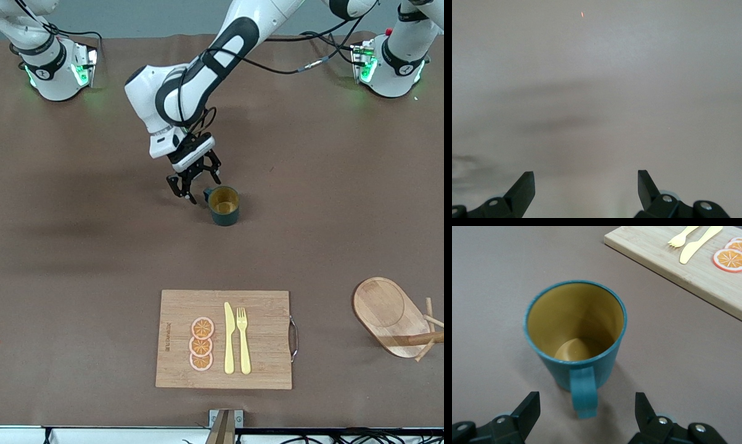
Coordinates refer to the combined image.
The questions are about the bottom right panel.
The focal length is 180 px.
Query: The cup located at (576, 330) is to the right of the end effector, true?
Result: No
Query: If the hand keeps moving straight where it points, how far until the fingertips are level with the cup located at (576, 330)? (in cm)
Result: 6.4 centimeters
